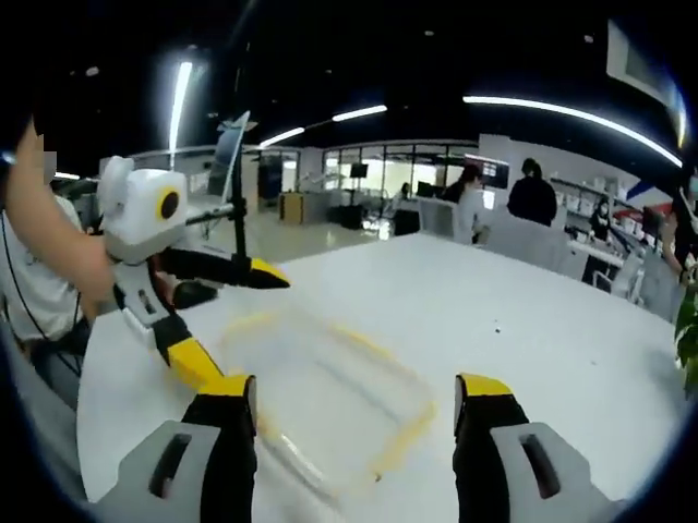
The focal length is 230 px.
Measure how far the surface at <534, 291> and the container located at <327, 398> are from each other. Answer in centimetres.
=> about 58.7cm
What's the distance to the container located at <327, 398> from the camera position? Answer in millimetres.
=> about 213mm
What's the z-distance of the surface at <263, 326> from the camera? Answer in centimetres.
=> about 32.5cm
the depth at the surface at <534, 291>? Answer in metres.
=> about 0.480m
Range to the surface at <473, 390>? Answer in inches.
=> about 3.2in
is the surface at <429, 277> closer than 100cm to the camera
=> yes
